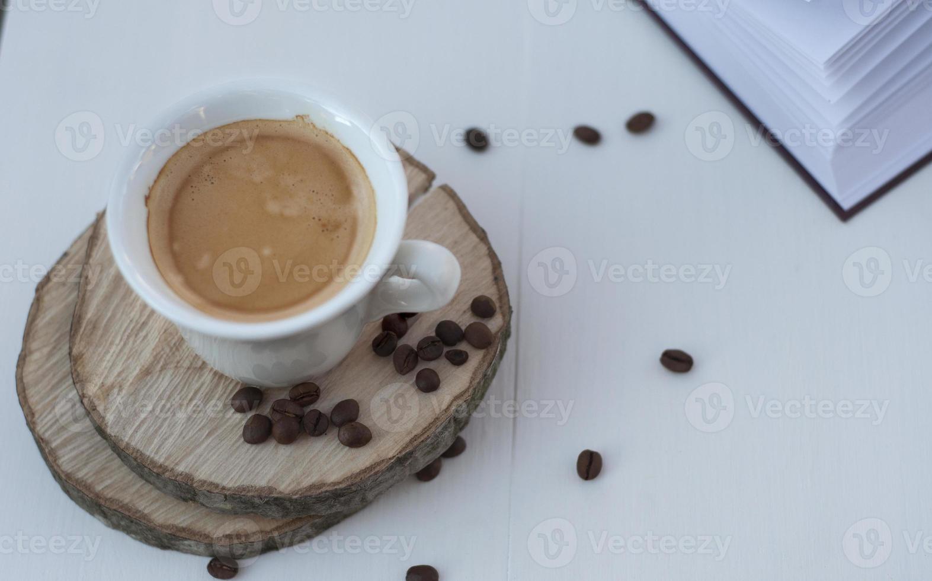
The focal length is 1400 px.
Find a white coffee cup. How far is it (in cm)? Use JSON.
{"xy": [322, 321], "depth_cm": 36.9}
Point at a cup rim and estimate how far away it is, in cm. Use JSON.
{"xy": [276, 325], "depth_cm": 36.8}
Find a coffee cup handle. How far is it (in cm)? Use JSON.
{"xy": [416, 280], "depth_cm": 39.5}
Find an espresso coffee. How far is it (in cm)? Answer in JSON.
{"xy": [260, 218], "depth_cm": 39.5}
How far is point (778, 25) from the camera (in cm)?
44.9
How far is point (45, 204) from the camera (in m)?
0.486
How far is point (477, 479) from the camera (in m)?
0.447
